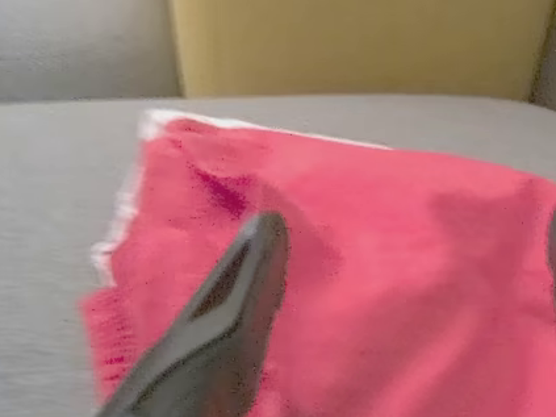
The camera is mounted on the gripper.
Which object, point x=154, y=159 or point x=511, y=59, has more distance to the camera? -> It would be point x=511, y=59.
checking depth order, point x=439, y=337 or point x=539, y=158 nearer the camera? -> Closer: point x=439, y=337
Camera distance of point x=71, y=345 in cm? -> 24.3 centimetres, roughly.
Camera-to-point x=74, y=42 range in cm? -> It's 55.6 centimetres away.
How far away does point x=76, y=183 sit from the point where this was shot in cm? -> 32.3 centimetres or so.
In the actual world, point x=76, y=183 is how far from point x=74, y=42 in cm? -> About 27.3 centimetres apart.
